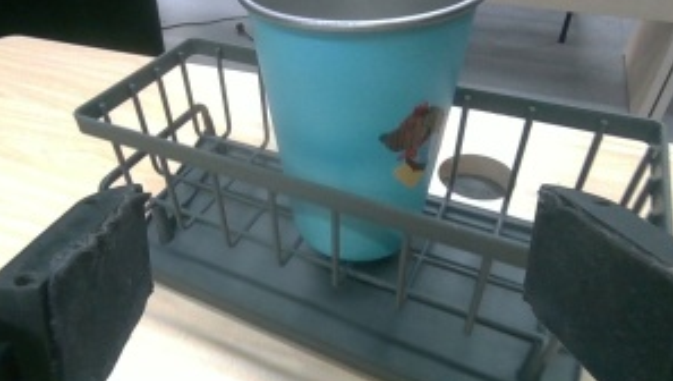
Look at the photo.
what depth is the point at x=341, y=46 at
about 144 millimetres
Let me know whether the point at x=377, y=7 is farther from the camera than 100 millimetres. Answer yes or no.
yes
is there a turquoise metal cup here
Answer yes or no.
yes
